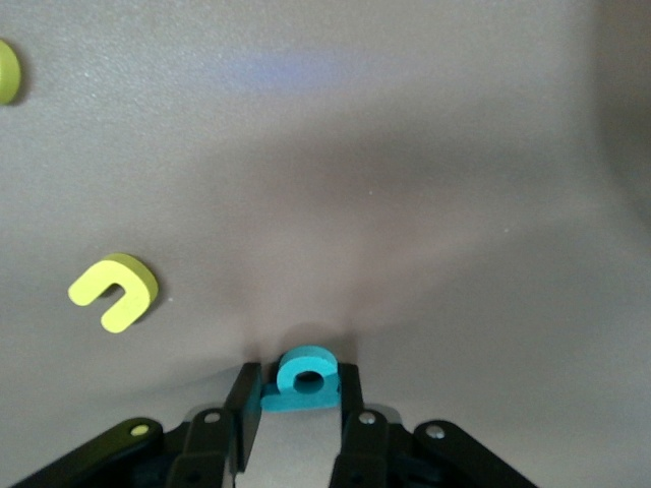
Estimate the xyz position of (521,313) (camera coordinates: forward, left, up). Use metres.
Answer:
(0.152, -0.075, -0.026)

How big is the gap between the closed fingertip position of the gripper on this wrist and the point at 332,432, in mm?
24

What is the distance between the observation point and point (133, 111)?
0.12 metres

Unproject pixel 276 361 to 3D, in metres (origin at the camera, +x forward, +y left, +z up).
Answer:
(0.155, 0.020, -0.046)

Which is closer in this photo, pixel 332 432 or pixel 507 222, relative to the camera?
pixel 507 222

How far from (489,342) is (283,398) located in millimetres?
84

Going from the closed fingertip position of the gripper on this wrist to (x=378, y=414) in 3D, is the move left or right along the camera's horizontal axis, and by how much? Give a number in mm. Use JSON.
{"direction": "right", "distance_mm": 26}

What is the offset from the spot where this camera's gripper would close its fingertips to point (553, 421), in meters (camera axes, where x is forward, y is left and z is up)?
(0.006, -0.109, -0.017)

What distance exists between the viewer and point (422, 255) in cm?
14.3

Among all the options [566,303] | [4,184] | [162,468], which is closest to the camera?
[162,468]

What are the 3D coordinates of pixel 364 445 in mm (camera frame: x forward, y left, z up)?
(103, -10, -53)

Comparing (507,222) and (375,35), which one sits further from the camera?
(507,222)

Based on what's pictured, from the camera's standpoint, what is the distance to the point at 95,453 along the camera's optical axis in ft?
0.33

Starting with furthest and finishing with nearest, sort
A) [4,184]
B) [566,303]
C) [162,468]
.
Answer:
[566,303], [4,184], [162,468]

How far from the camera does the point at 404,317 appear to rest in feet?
0.50

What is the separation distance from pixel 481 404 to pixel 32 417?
0.19 metres

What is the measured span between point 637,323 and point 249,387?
0.502 ft

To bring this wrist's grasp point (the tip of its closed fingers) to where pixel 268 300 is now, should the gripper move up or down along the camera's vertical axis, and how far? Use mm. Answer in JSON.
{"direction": "up", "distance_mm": 39}

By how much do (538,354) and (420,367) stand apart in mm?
48

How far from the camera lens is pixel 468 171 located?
0.13m

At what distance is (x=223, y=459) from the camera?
0.09 meters

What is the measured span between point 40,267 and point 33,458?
0.09m

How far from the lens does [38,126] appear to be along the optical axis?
125 mm

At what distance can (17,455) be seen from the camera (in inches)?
6.52

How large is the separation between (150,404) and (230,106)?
0.401 feet

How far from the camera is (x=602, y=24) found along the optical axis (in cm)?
12.0

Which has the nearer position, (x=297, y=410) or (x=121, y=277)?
(x=121, y=277)
